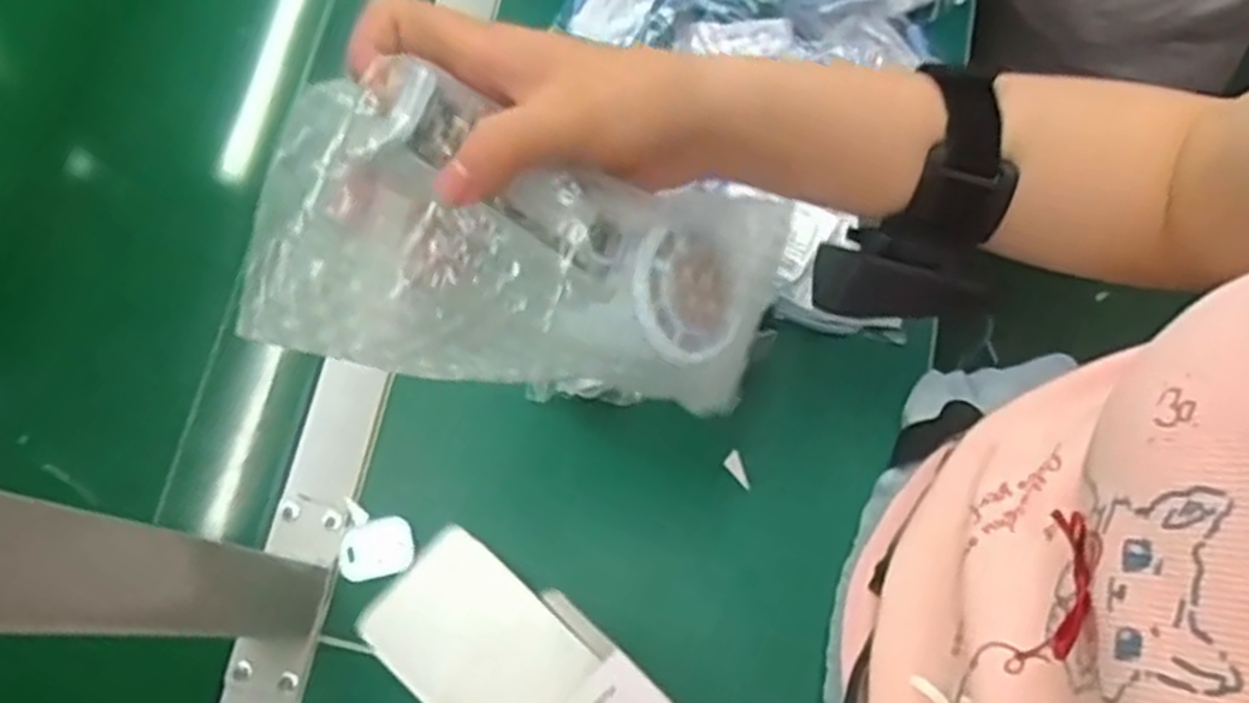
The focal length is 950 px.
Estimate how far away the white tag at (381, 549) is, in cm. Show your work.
Edge pixels: (339, 549), (415, 549)
Actual size ≈ 4.1 cm
Apparent size = 415 - 339 = 76 px
Distance from the camera = focal length × actual size / apparent size = 950 × 4.1 / 76 = 51.2 cm
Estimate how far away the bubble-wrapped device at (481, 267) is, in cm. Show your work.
Edge pixels: (263, 182), (769, 298)
Actual size ≈ 18.7 cm
Apparent size = √((769 - 263)² + (298 - 182)²) = 519 px
Distance from the camera = focal length × actual size / apparent size = 950 × 18.7 / 519 = 34.2 cm
